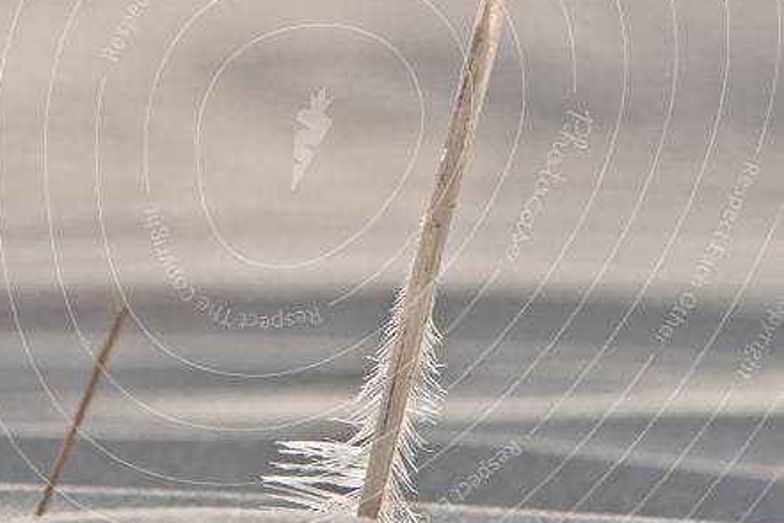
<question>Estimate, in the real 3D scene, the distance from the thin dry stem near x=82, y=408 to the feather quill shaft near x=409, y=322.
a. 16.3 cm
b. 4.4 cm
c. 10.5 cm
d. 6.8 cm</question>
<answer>b</answer>
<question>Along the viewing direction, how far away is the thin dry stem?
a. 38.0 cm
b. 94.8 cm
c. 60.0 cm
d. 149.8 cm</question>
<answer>a</answer>
